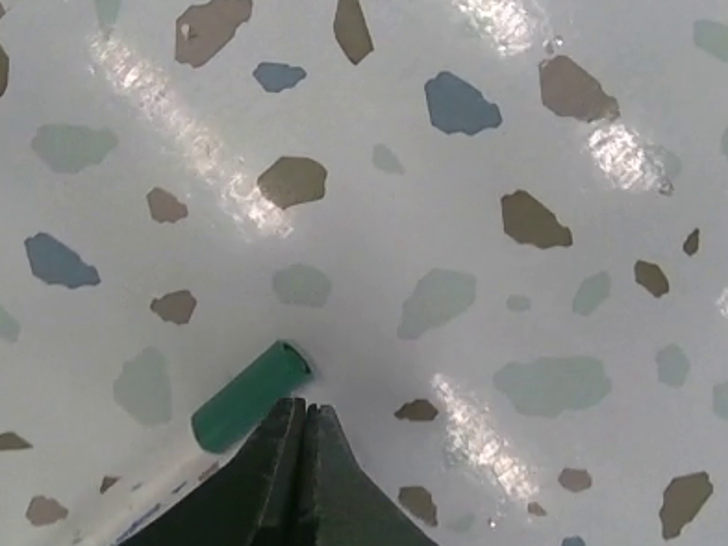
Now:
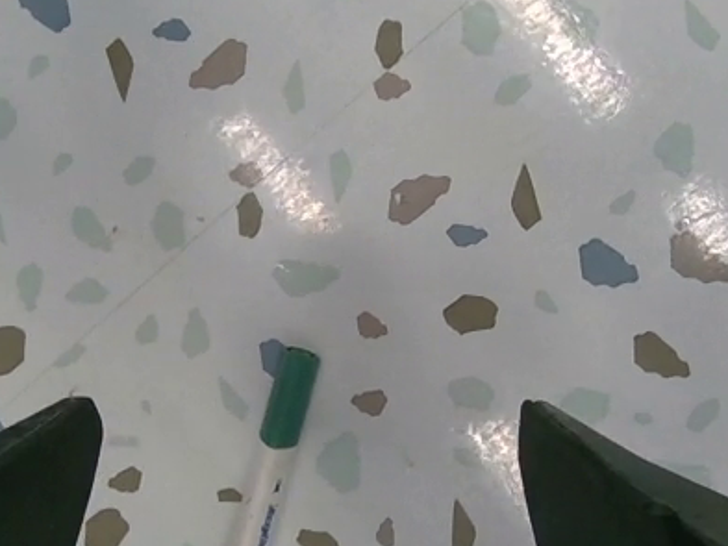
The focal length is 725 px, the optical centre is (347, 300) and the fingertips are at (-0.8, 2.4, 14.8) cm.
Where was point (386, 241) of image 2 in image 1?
[175, 91]
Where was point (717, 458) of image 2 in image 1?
[611, 346]
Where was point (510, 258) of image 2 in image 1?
[337, 104]
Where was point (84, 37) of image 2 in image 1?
out of view
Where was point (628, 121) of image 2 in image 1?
out of view
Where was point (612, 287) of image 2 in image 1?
[469, 135]
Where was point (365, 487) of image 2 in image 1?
[179, 418]
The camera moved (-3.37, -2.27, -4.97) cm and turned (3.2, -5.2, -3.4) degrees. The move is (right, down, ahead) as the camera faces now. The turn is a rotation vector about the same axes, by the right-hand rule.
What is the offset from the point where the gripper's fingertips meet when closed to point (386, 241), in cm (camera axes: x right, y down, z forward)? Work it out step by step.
Match in image 1: (175, 91)
Lens distortion: small
Corrected for the turn = (175, 91) rotated by (-3.2, 5.2, 3.4) degrees = (256, 130)
Shift in x = 256 - 386 = -130 px
Pixels from centre = 256 - 347 = -91 px
Depth = (focal length * move right - pixels from centre * move ahead) / shift = (725 * (-3.37) - (-91) * (-4.97)) / (-130) = (-2443.25 - 452.27) / (-130) = -2895.52 / (-130) = 22.3 cm
Right of the camera = (x - centre x) * depth / focal length = (386 - 347) * 22.3 / 725 = 1.2 cm
Down from the camera = (y - centre y) * depth / focal length = (241 - 300) * 22.3 / 725 = -1.8 cm
From the fingertips = (right, down, depth) - fingertips = (1.2, -1.8, 22.3) - (-0.8, 2.4, 14.8) = (2.0, -4.2, 7.5) cm
Between the fingers? no
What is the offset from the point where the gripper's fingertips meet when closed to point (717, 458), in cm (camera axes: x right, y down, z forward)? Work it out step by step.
Match in image 1: (611, 346)
Lens distortion: small
Corrected for the turn = (611, 346) rotated by (-3.2, 5.2, 3.4) degrees = (685, 408)
Shift in y = 408 - 458 = -50 px
Pixels from centre = 408 - 300 = 108 px
Depth = (focal length * move down - pixels from centre * move ahead) / shift = (725 * (-2.27) - 108 * (-4.97)) / (-50) = (-1645.75 - (-536.76)) / (-50) = -1108.99 / (-50) = 22.2 cm
Right of the camera: about 11.5 cm
Down from the camera: about 4.9 cm
From the fingertips = (right, down, depth) - fingertips = (11.5, 4.9, 22.2) - (-0.8, 2.4, 14.8) = (12.3, 2.5, 7.4) cm
Between the fingers? no
